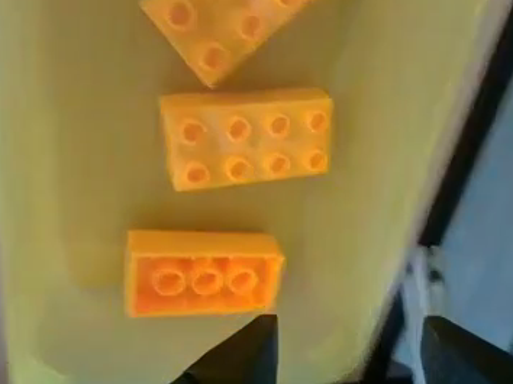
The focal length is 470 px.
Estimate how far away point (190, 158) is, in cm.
17.7
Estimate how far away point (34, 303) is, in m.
0.212
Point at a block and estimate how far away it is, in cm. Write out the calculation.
Location: (197, 273)
Opposite edges: (125, 273), (280, 273)
Size in the image = 280 - 125 = 155 px
Real size ≈ 6.7 cm
Depth = focal length * real size / size in the image = 470 * 6.7 / 155 = 20.3 cm
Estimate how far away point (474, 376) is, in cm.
7.8
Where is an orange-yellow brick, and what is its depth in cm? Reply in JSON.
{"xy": [216, 26], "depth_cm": 15.9}
